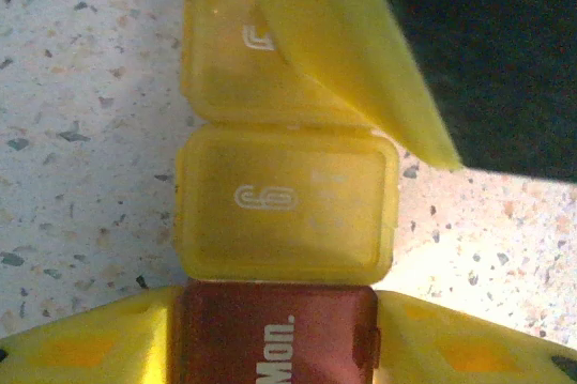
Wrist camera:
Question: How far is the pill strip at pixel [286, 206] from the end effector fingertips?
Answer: 3.0cm

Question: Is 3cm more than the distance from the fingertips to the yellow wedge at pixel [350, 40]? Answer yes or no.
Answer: no

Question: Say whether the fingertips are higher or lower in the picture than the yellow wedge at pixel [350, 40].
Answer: lower

